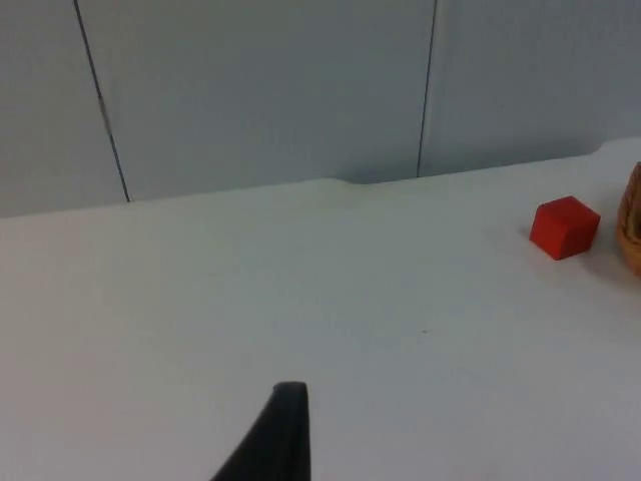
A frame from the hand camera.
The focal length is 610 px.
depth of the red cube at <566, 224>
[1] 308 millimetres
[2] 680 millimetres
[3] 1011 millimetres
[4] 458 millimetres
2
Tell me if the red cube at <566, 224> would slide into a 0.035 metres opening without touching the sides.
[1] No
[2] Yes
1
